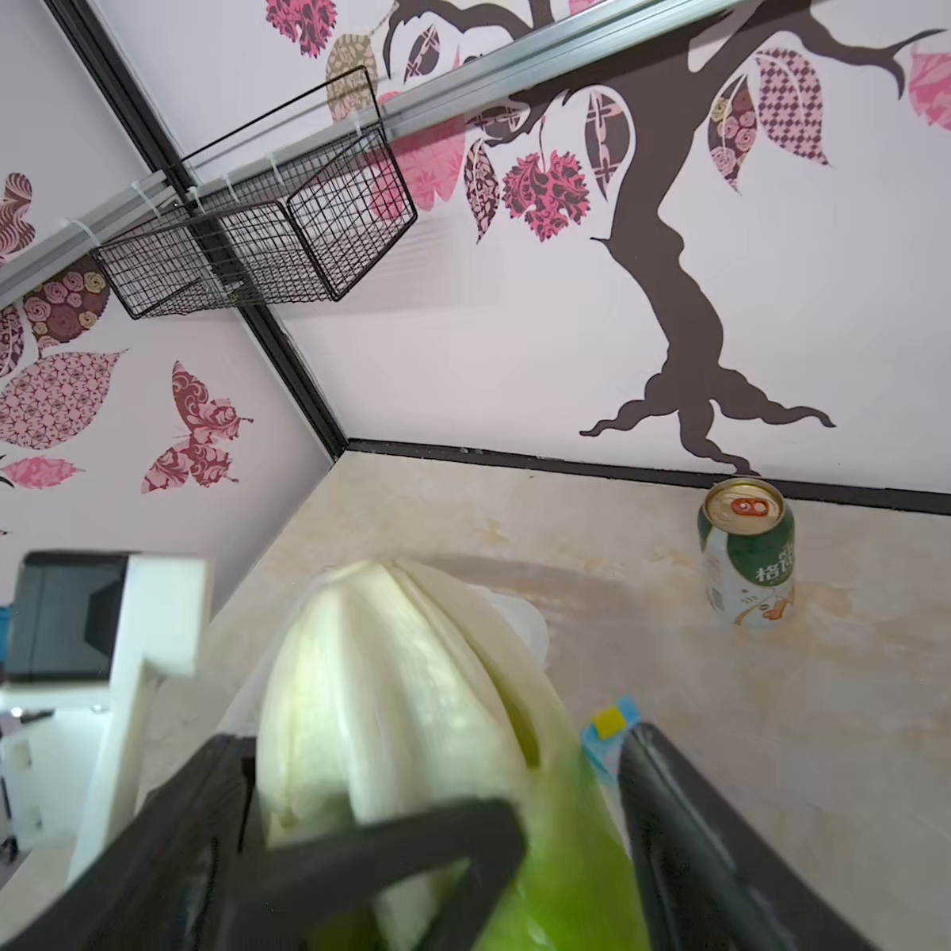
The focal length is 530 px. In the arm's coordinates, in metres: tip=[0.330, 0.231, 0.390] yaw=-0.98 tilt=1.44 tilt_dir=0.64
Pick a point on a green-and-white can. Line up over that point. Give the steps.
Green-and-white can: at (744, 513)
Spot straight below the gripper: (552, 930)
Gap right in the image ~ 0.162 m
Gap up in the image ~ 0.254 m
Image right, in the arm's axes = (cos(yaw), sin(yaw)) = (cos(-0.98), sin(-0.98)) = (0.557, -0.830)
Image up, in the arm's axes = (-sin(yaw), cos(yaw)) = (0.830, 0.557)
Move = gap right * image right + gap up * image up = 0.162 * (0.557, -0.830) + 0.254 * (0.830, 0.557) = (0.301, 0.007) m
Target = tip + move = (0.330, 0.231) + (0.301, 0.007) = (0.631, 0.238) m
Length of the move = sqrt(0.301**2 + 0.007**2) = 0.301 m
Lined up already (within 0.02 m)? 0.301 >= 0.02, so no
